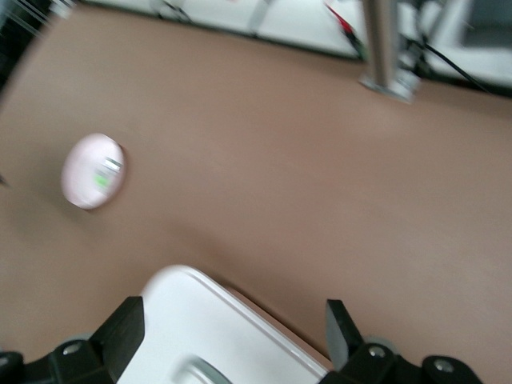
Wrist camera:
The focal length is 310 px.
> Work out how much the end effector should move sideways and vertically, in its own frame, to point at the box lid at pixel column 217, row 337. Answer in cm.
left 3.8 cm; down 14.3 cm
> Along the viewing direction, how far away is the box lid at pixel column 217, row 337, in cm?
38.1 cm
